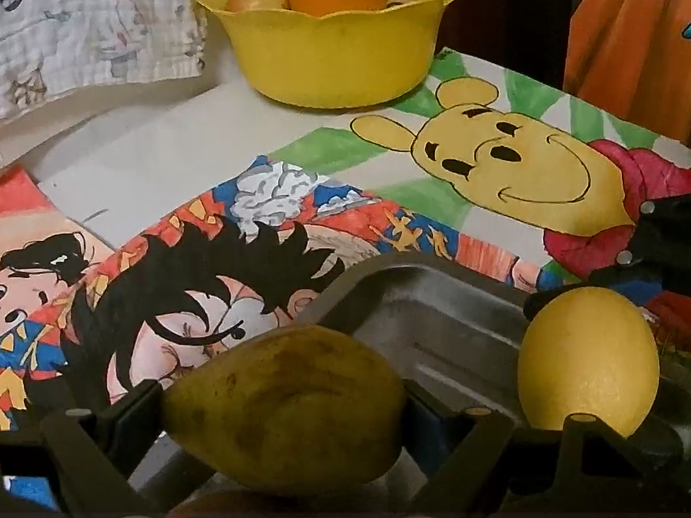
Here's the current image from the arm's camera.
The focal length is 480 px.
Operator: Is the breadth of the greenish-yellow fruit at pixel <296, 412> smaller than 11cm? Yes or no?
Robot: yes
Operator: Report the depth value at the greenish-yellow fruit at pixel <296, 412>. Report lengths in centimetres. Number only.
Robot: 11.9
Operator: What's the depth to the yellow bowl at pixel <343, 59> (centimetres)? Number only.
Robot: 32.5
